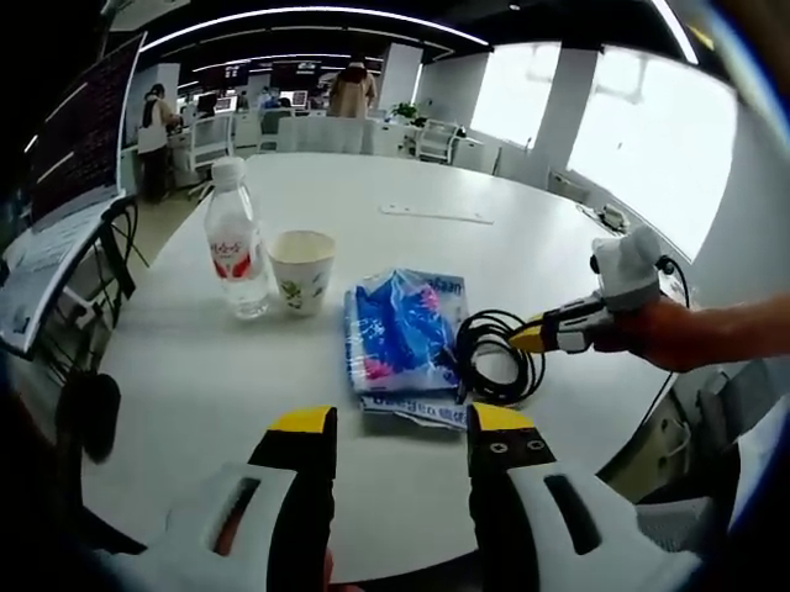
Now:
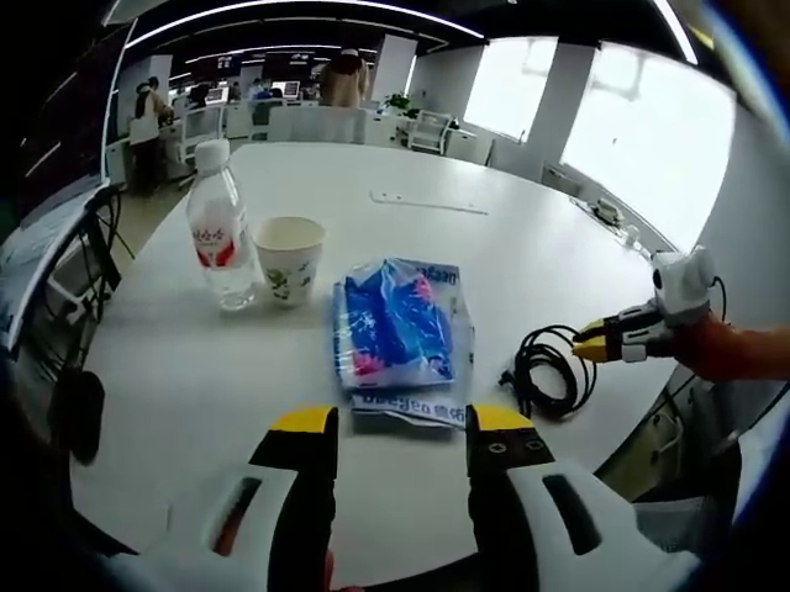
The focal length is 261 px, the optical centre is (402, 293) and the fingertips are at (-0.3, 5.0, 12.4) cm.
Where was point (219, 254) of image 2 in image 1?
[235, 266]
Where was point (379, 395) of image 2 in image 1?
[388, 397]
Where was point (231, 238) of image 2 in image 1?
[247, 251]
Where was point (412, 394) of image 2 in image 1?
[420, 397]
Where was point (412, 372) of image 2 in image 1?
[420, 376]
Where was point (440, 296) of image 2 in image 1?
[445, 306]
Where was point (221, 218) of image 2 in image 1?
[238, 232]
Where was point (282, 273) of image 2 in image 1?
[295, 284]
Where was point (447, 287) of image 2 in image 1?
[452, 297]
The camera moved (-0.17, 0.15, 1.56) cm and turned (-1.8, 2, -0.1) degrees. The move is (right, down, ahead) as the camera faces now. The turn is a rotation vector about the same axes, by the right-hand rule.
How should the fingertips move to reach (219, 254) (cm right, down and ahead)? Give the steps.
Match in image 1: (235, 266)
Lens distortion: too large to triangulate
Depth ≈ 19.0 cm
Right of the camera ≈ -16.5 cm
Down from the camera ≈ -3.5 cm
From the fingertips = (right, down, depth) - fingertips = (-16.5, -3.5, 19.0) - (-0.3, 5.0, 12.4) = (-16.2, -8.5, 6.6) cm
Between the fingers? no
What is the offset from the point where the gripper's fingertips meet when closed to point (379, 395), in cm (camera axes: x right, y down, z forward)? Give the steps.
Match in image 1: (388, 397)
Lens distortion: small
Without the rotation = (388, 397) rotated by (1.8, -2, 0.1) degrees = (379, 388)
Disparity in y = 388 - 395 = -7 px, too small to triangulate
Depth ≈ 20.1 cm
Right of the camera ≈ -1.9 cm
Down from the camera ≈ 8.3 cm
From the fingertips = (right, down, depth) - fingertips = (-1.9, 8.3, 20.1) - (-0.3, 5.0, 12.4) = (-1.6, 3.3, 7.7) cm
Between the fingers? no
